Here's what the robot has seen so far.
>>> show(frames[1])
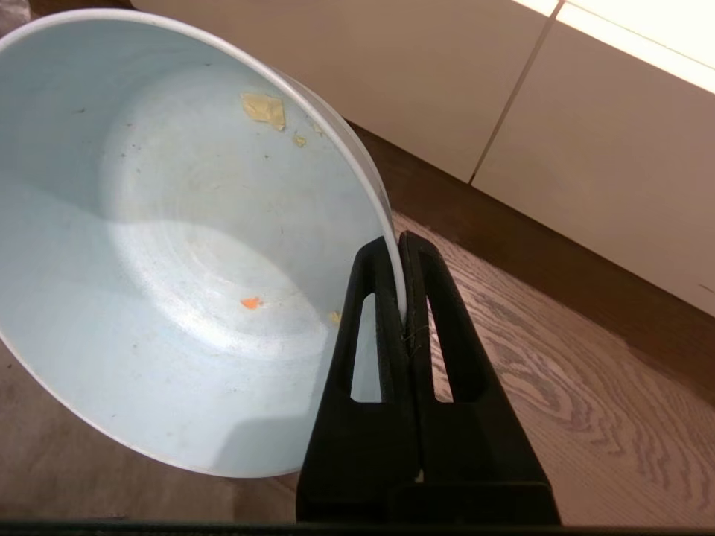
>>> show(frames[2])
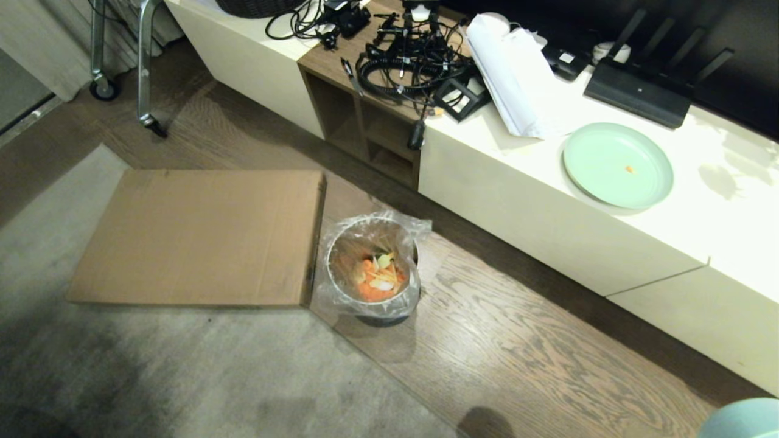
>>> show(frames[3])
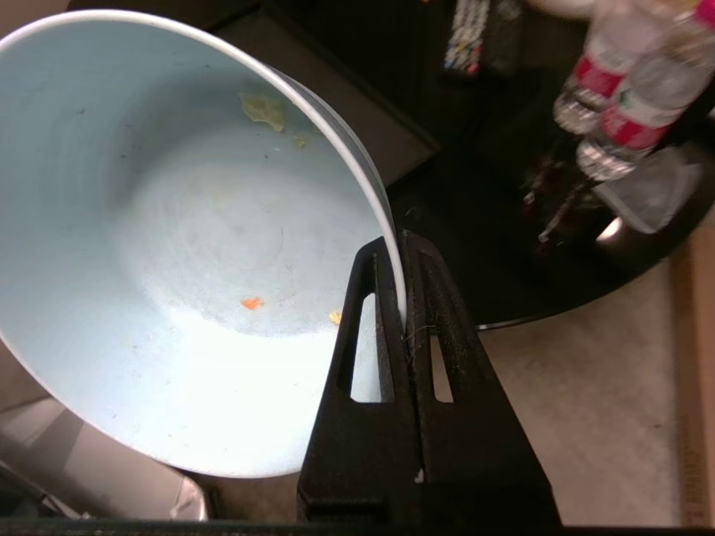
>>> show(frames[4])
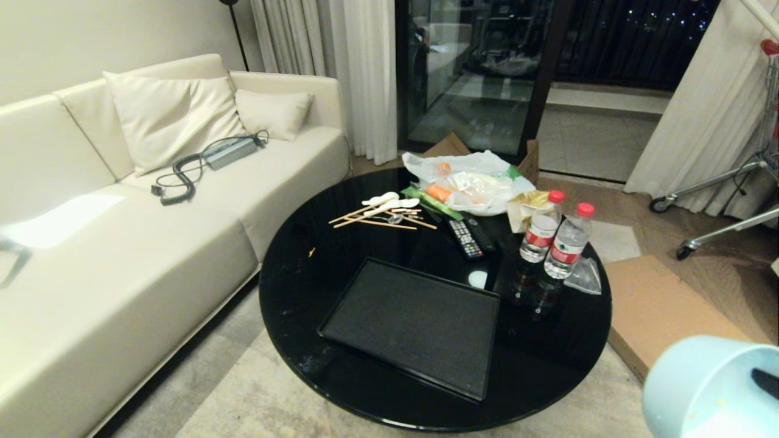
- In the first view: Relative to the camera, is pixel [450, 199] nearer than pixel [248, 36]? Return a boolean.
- false
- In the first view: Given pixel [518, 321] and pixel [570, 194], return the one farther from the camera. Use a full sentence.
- Out of pixel [518, 321] and pixel [570, 194], the one further from the camera is pixel [518, 321].
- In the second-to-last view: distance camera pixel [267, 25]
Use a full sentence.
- The z-distance from the camera to pixel [267, 25] is 26.3 inches.
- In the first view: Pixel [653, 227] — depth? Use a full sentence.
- Pixel [653, 227] appears at a camera distance of 19.5 inches.
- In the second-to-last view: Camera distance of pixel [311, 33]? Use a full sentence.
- Pixel [311, 33] is at a depth of 26.4 inches.
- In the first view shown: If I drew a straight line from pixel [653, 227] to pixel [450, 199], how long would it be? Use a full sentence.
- The distance separating pixel [653, 227] and pixel [450, 199] is roughly 12.3 inches.
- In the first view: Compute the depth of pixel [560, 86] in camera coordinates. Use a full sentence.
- From where the picture was taken, pixel [560, 86] is about 15.8 inches away.
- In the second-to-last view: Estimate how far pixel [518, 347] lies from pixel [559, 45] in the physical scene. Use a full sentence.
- Pixel [559, 45] and pixel [518, 347] sit about 21.4 inches from each other.
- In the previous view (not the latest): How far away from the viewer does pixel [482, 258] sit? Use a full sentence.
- The distance between the lens and pixel [482, 258] is 20.1 inches.
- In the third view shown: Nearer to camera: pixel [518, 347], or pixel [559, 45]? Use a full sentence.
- From the camera's viewpoint, the closer of pixel [518, 347] and pixel [559, 45] is pixel [559, 45].
